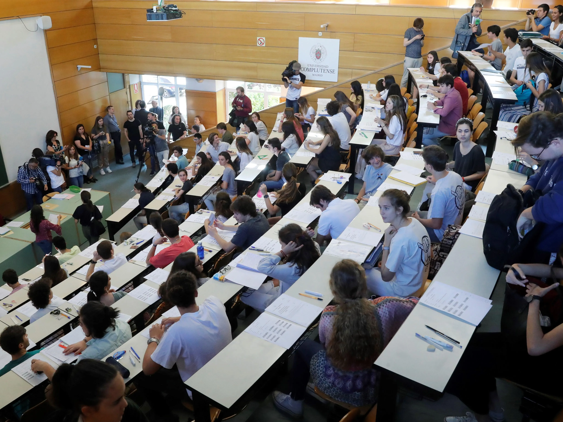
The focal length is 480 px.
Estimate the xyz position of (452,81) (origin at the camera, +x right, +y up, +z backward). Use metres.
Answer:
(2.30, 1.75, -6.46)

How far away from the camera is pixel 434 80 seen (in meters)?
8.39

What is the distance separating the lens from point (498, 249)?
10.4ft

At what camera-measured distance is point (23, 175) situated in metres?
9.76

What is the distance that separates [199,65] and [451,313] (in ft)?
35.1

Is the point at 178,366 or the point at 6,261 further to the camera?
the point at 6,261

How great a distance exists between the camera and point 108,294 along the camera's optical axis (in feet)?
14.0

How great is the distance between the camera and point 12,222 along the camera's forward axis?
8490mm

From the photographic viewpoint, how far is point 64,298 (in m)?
5.18

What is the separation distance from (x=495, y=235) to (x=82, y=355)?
298 cm

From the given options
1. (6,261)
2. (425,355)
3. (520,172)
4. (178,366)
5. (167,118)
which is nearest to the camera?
(425,355)

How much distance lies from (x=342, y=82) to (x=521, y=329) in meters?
9.29

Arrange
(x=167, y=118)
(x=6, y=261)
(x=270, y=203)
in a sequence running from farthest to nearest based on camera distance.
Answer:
1. (x=167, y=118)
2. (x=6, y=261)
3. (x=270, y=203)

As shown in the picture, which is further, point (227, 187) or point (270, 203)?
point (227, 187)

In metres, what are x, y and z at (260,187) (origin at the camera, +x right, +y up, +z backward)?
(-0.28, 0.31, -6.29)

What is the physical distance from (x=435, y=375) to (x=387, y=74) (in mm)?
9451

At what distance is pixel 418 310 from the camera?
295 centimetres

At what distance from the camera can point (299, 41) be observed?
1123cm

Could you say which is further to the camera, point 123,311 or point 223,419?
point 123,311

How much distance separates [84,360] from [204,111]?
14209mm

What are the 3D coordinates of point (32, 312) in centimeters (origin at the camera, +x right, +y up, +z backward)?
(-261, -107, -495)

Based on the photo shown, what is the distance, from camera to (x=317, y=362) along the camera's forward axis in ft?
9.60

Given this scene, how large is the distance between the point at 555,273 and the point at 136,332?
3.32 m
